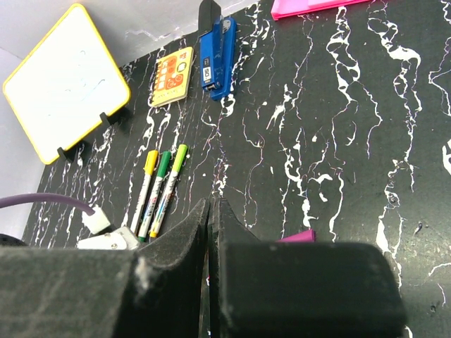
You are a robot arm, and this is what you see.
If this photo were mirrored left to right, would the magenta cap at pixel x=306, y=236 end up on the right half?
No
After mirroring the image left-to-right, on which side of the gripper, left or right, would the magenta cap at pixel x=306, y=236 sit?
Left
